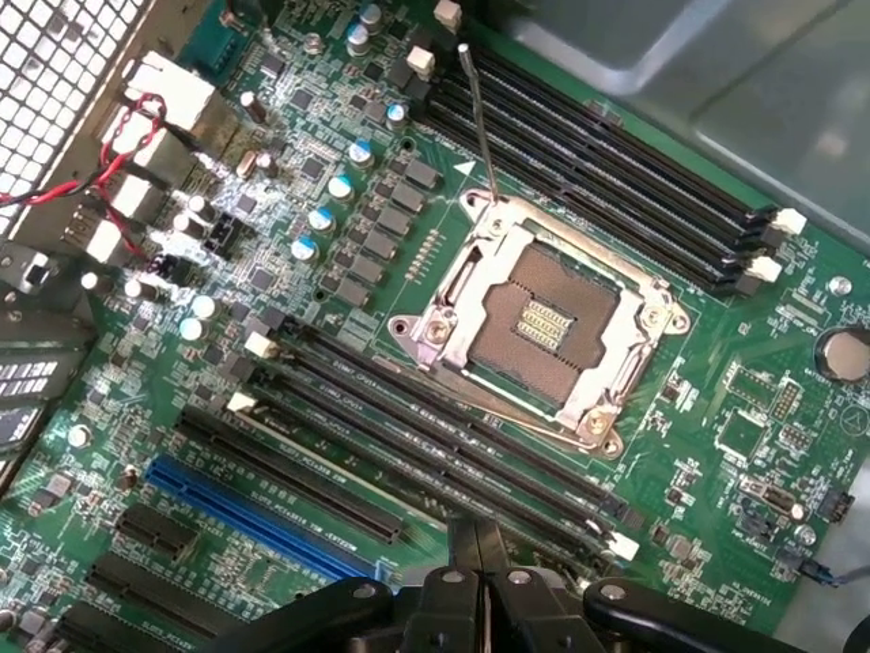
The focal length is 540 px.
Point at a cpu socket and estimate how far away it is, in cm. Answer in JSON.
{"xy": [541, 327], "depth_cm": 20.8}
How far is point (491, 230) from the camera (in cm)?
20.1
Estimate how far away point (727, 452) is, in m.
0.212
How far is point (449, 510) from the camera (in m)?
0.198
